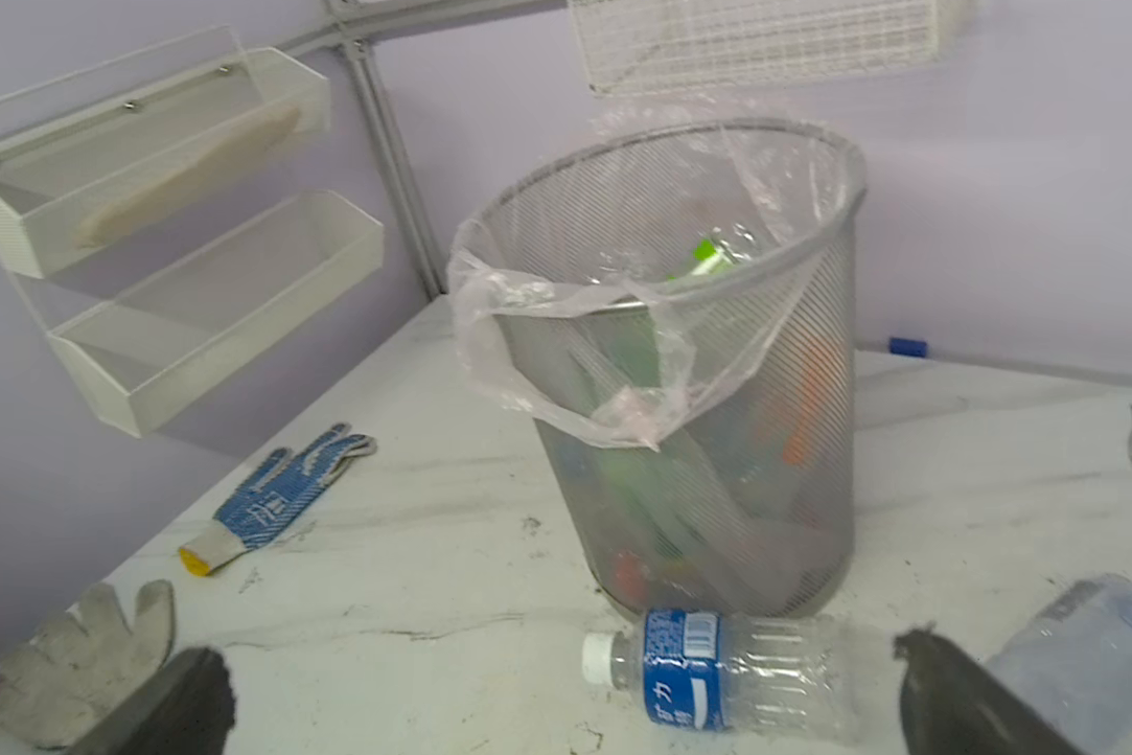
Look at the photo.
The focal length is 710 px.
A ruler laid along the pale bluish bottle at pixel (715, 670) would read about 0.16 metres.
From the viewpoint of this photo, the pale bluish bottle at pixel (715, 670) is 0.42 metres away.
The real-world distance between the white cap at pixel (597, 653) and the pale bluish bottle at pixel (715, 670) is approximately 0.08 metres.
